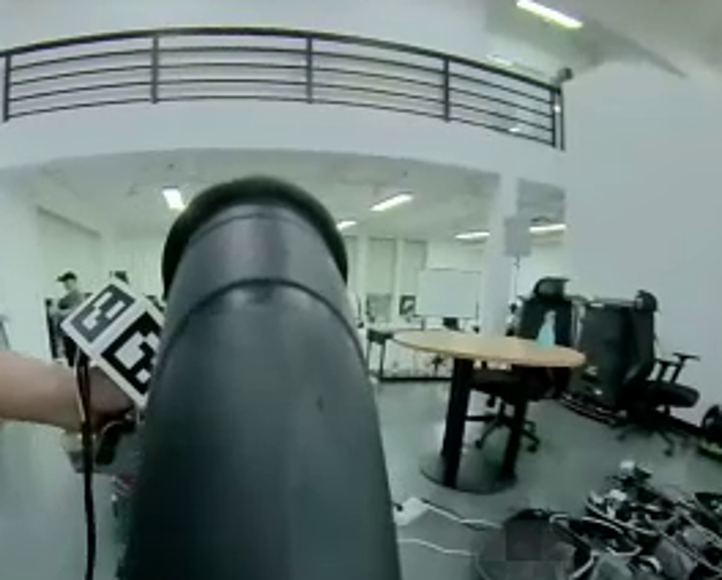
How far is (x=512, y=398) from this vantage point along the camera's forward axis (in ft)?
9.194

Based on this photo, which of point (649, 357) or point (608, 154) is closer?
point (649, 357)

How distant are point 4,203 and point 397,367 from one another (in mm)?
4788

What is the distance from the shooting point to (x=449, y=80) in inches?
196.38

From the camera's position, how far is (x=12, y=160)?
3.312 m

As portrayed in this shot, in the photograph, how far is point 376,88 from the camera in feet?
15.344

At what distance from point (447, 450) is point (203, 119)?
368.4cm

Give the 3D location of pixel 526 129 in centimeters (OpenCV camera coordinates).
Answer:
(206.5, -204.1, 537.9)

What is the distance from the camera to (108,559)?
1.150 metres

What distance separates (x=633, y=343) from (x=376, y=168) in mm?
3203

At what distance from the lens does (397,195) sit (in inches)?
246.08

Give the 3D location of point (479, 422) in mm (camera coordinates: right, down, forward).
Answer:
(930, 954, 3068)

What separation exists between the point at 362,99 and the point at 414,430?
3.482 meters

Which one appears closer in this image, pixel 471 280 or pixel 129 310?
pixel 129 310

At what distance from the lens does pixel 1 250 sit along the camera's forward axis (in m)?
3.396

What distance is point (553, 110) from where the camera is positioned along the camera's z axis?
5445 millimetres

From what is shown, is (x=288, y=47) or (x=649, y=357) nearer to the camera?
(x=649, y=357)
